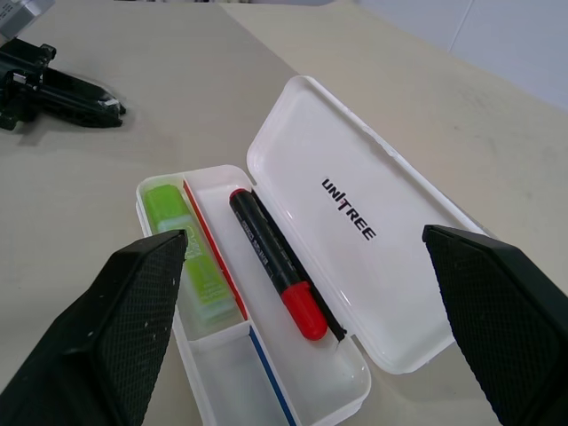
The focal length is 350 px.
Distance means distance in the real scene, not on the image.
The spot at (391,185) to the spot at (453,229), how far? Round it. 10 cm
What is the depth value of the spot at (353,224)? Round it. 21 cm
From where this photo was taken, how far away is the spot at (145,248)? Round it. 8 cm
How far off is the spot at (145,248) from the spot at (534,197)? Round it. 40 cm
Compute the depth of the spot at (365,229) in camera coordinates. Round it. 20 cm
